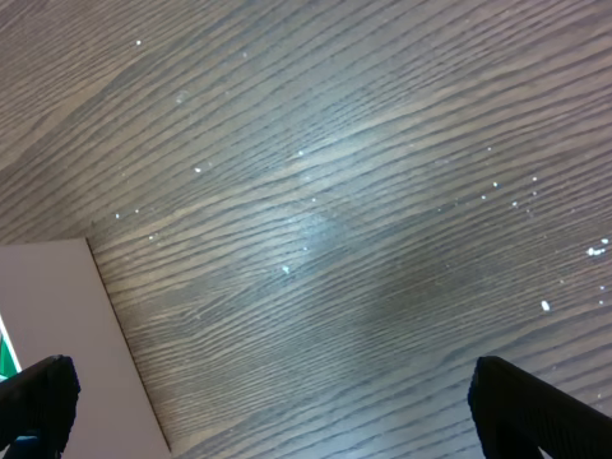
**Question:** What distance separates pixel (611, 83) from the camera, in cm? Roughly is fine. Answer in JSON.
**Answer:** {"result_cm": 27}

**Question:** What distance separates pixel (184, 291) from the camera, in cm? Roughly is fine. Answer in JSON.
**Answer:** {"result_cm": 31}

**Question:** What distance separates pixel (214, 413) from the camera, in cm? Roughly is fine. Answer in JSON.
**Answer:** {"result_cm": 31}

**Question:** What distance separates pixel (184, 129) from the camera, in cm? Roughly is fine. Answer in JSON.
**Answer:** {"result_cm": 31}

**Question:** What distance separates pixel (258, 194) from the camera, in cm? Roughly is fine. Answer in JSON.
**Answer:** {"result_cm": 30}

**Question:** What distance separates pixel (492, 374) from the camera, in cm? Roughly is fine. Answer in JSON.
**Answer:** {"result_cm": 9}

